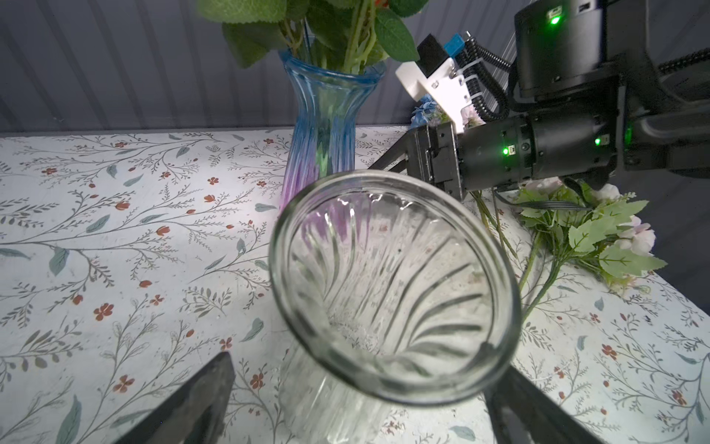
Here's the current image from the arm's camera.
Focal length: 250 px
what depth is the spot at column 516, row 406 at 71mm
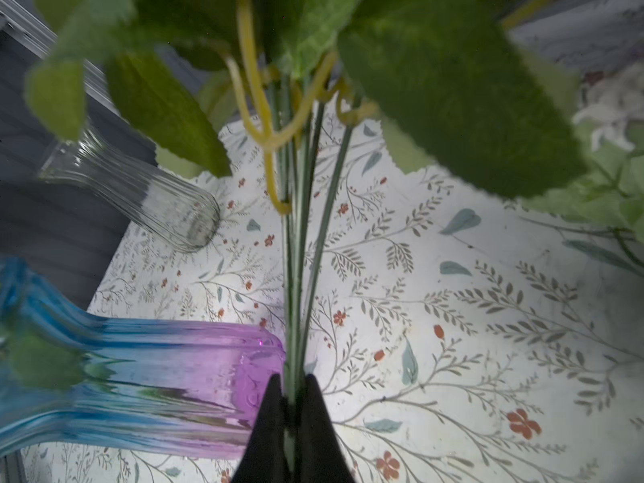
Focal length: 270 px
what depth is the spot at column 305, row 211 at 73mm
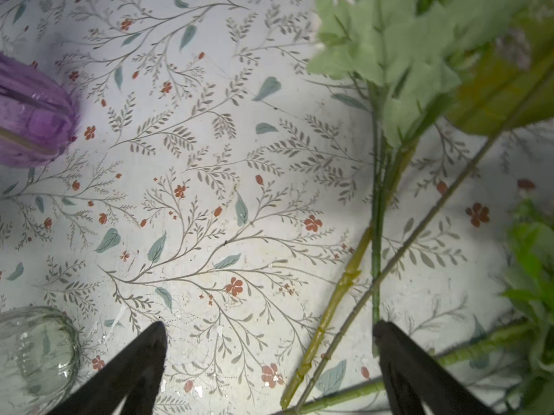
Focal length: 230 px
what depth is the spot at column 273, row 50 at 235mm
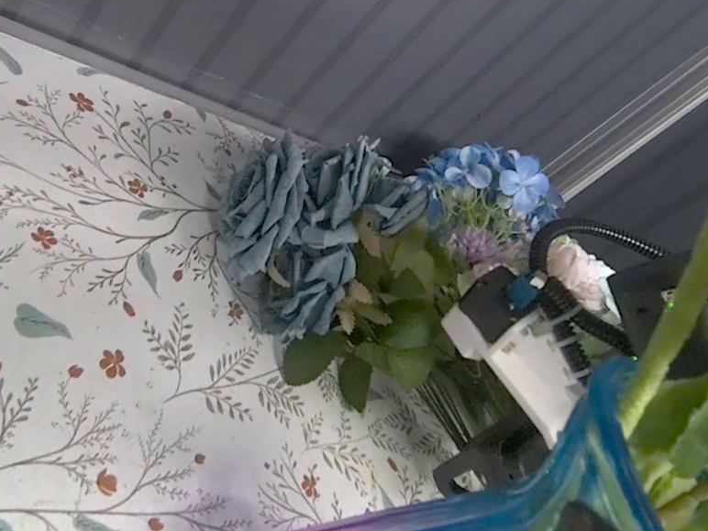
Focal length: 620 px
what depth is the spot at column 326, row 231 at 390mm
